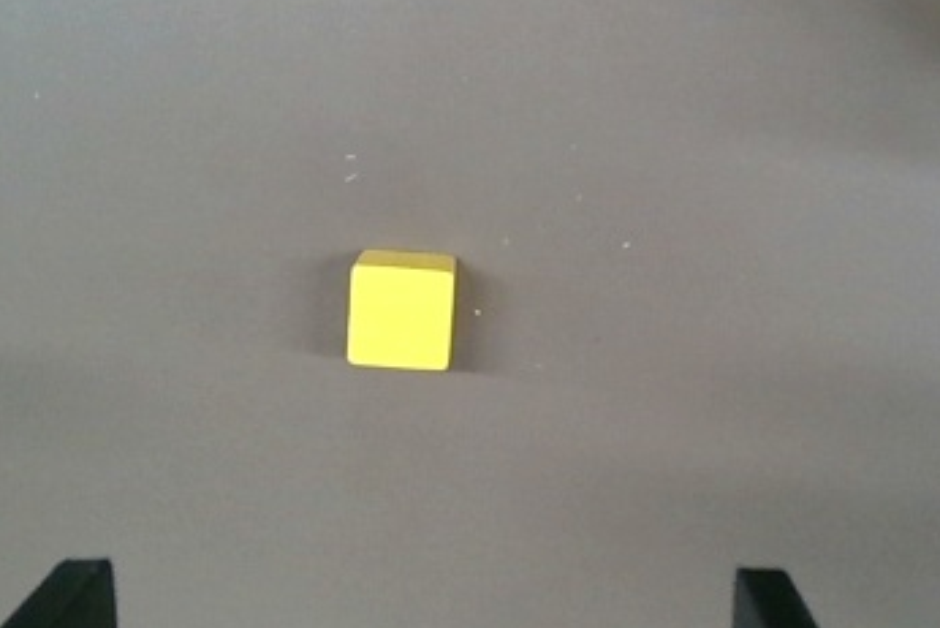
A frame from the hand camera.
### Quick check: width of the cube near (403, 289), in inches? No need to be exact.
2

